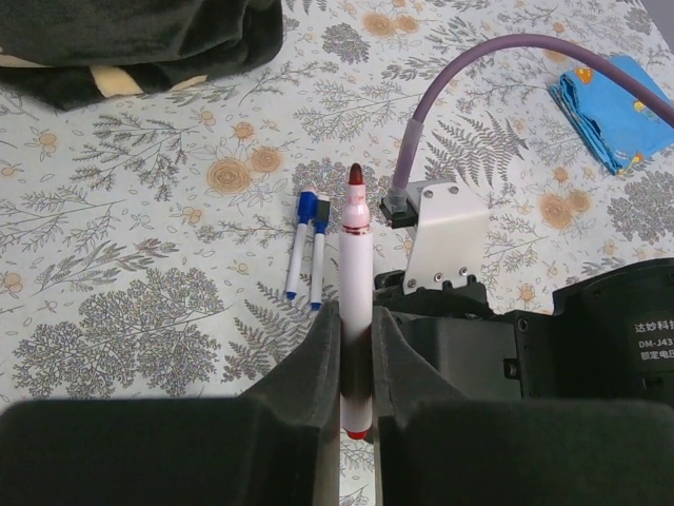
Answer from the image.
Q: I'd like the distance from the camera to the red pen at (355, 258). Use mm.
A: about 115 millimeters
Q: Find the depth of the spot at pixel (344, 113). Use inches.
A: about 19.6 inches
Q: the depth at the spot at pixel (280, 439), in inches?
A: about 1.6 inches
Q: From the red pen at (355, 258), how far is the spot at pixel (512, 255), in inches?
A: about 16.0 inches
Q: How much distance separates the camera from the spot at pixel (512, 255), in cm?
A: about 47.6 centimeters
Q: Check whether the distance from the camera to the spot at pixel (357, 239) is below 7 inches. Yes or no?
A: yes
